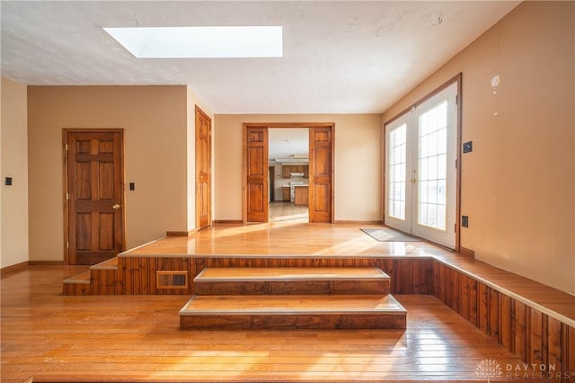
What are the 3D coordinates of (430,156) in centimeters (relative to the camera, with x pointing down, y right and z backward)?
(-48, 200, -366)

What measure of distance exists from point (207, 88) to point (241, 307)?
3311 mm

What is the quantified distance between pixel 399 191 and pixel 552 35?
307 centimetres

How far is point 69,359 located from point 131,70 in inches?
128

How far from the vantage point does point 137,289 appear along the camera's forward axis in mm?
2977

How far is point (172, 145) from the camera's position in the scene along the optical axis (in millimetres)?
4039

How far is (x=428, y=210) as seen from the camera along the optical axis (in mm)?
3771

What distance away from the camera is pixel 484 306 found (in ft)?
7.00

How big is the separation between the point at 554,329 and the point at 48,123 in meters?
6.02

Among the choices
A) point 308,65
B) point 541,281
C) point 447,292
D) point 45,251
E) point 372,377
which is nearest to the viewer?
point 372,377

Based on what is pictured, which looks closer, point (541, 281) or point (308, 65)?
point (541, 281)

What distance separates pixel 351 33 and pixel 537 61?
153 cm

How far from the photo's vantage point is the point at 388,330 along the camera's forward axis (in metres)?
2.20

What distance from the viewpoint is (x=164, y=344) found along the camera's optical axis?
198cm

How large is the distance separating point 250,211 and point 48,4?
13.9ft

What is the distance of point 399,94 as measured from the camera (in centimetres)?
440

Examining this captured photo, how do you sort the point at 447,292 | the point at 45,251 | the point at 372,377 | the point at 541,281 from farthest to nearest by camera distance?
the point at 45,251, the point at 447,292, the point at 541,281, the point at 372,377

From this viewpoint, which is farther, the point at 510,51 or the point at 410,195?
the point at 410,195

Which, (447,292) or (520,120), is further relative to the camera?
(447,292)

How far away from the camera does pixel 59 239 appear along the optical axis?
13.0 ft

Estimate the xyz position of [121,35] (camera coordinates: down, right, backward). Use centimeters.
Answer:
(-166, -176, -279)

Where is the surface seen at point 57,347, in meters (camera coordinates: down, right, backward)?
(1.16, -1.71, -1.96)

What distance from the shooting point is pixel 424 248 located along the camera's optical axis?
3.29 metres
